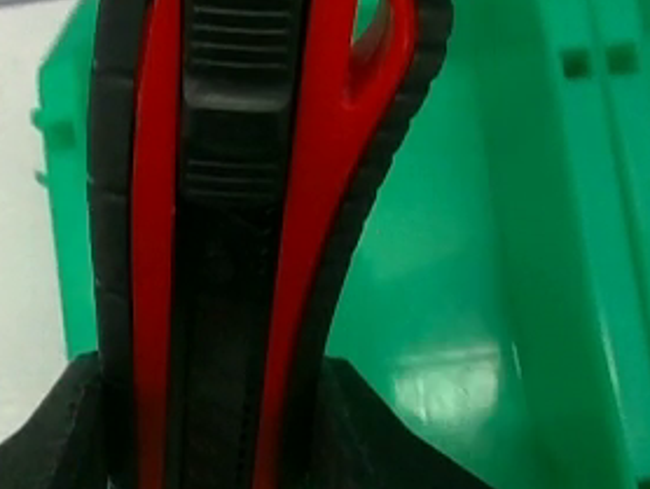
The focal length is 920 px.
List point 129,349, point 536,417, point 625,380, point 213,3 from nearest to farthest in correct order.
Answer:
1. point 213,3
2. point 129,349
3. point 625,380
4. point 536,417

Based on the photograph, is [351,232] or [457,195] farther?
[457,195]

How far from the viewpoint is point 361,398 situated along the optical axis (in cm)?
12.2

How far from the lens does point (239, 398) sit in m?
0.122

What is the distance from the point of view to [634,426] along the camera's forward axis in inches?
7.47

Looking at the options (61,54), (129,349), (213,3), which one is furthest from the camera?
(61,54)

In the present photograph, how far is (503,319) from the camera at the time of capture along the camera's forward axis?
269 mm

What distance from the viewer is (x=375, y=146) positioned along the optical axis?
106mm

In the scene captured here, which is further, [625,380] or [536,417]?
[536,417]

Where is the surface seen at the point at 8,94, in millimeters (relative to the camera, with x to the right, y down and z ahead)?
(-100, -47, 281)

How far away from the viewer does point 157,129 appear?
10.2 cm

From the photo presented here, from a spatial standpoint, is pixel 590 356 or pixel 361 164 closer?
pixel 361 164

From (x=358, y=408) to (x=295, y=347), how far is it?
11 mm

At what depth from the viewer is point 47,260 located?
0.273 metres

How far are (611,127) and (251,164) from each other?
0.120m

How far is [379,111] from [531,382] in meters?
0.171

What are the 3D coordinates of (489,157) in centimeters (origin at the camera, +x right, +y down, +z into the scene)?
(4.7, -2.5, 27.2)

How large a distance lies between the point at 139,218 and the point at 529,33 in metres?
0.138

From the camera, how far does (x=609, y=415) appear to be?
0.639 ft

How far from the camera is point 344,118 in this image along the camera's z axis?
4.09 inches

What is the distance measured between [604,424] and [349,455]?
112 millimetres

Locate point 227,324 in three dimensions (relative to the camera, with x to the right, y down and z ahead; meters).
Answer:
(-0.012, 0.010, 0.116)
